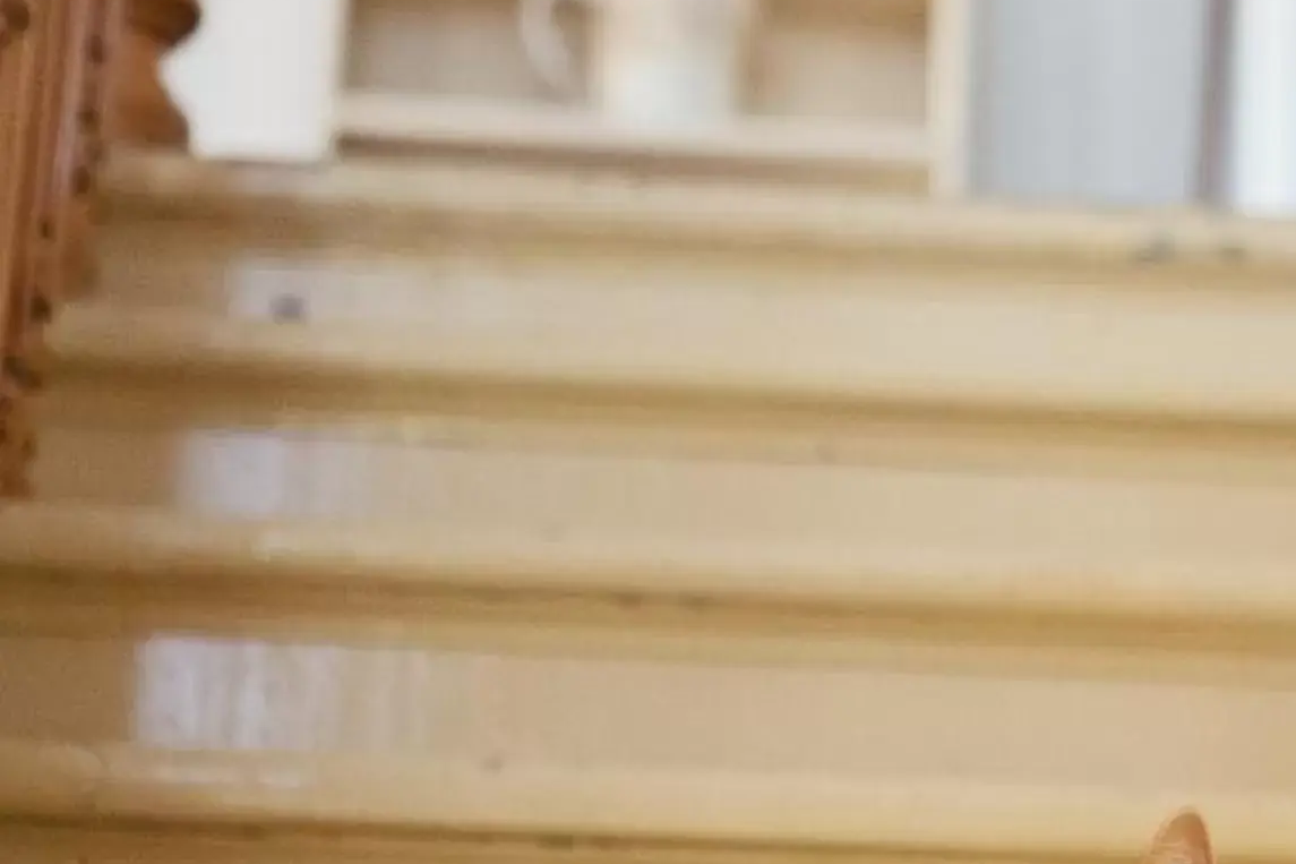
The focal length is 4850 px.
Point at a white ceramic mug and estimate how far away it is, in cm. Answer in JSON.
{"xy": [643, 39], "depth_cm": 384.0}
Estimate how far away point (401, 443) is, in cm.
237.9
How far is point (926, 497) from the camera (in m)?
2.42
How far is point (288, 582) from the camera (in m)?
2.21
